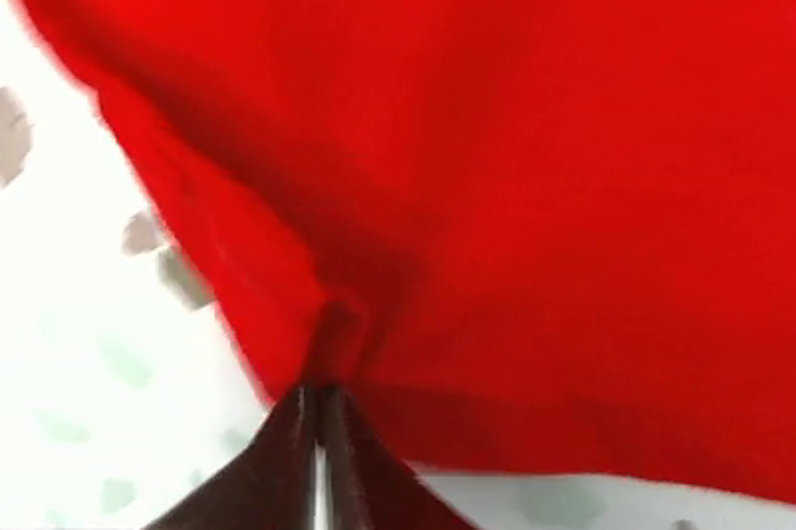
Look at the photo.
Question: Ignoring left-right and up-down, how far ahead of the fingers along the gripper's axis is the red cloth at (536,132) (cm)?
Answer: approx. 2.4cm

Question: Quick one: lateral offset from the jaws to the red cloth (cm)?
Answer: 3.6cm to the right

